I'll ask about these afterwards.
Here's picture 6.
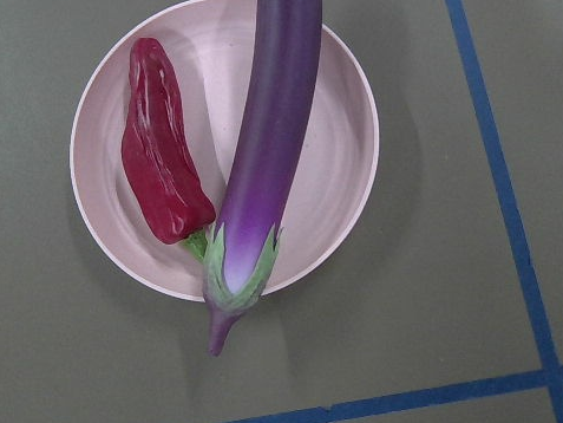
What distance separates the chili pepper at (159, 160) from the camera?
Estimated at 0.33 m.

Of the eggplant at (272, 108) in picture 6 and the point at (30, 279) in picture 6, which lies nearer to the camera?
Pretty sure it's the eggplant at (272, 108) in picture 6.

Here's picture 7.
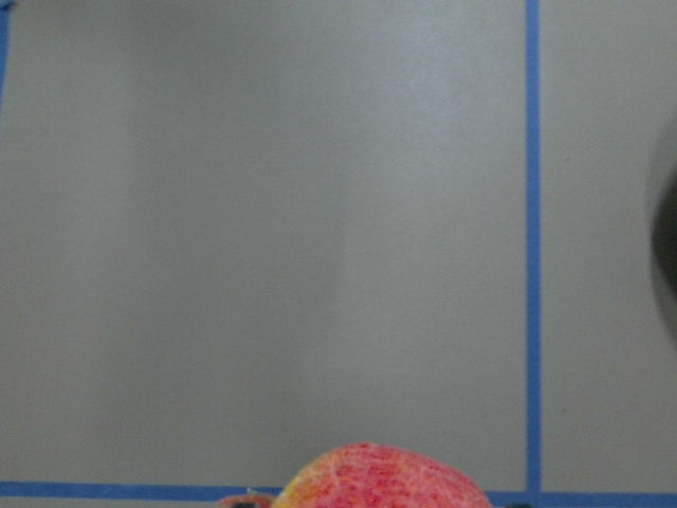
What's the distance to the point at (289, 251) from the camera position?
It's 0.35 m away.

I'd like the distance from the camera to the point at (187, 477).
Estimated at 0.33 m.

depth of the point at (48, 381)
About 0.33 m.

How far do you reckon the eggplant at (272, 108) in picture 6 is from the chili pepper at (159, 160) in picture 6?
About 0.08 m, straight-line.

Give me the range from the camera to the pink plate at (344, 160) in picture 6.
It's 0.35 m away.

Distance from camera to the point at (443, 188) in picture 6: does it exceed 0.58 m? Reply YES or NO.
NO

